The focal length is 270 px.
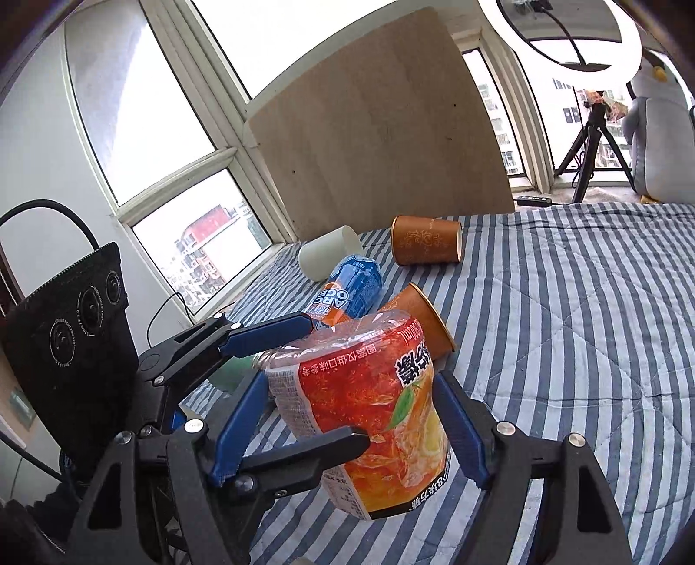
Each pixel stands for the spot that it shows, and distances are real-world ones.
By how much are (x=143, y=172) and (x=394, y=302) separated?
0.75 metres

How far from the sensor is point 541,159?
1.139 ft

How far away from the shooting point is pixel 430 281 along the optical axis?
1.066ft

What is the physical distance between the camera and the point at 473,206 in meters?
0.42

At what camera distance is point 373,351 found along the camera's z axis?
0.10 metres

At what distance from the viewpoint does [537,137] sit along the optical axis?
327mm

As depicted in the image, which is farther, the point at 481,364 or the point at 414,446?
the point at 481,364

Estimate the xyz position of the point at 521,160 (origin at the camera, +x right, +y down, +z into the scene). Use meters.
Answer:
(0.357, -0.290, 0.410)

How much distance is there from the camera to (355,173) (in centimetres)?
52.1

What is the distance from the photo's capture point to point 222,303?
2.252 feet

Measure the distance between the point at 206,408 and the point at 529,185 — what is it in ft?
2.26

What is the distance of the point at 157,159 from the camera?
1.747 feet

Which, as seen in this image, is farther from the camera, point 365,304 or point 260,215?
point 260,215

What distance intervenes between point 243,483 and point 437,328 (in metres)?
0.17

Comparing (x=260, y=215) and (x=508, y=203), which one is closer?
(x=508, y=203)

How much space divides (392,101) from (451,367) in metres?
0.45

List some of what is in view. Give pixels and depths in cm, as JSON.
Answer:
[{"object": "wooden board", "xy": [378, 144], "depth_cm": 45.3}, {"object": "white cup", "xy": [326, 257], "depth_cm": 43.3}, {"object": "striped bedcover", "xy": [565, 326], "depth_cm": 17.9}, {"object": "blue-orange can", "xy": [348, 296], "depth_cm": 29.4}]

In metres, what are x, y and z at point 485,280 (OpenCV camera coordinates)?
(0.156, -0.023, 0.277)
